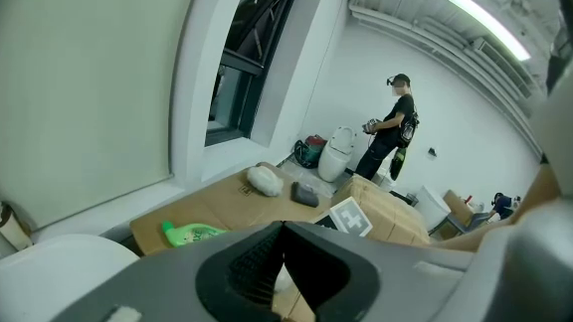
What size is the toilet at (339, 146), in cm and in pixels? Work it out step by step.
Real span ≈ 87.3 cm
Edge pixels: (324, 179), (349, 128)
Apparent span = √((349 - 324)² + (179 - 128)²) = 57 px
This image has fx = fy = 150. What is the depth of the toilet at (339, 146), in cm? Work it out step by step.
Distance = focal length · real span / apparent span = 150 · 87.3 / 57 = 229.7 cm
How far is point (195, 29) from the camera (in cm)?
40.4
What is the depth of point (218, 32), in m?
0.427
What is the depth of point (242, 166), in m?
1.082
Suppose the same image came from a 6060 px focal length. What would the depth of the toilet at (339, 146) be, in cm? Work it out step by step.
Distance = focal length · real span / apparent span = 6060 · 87.3 / 57 = 9281.4 cm
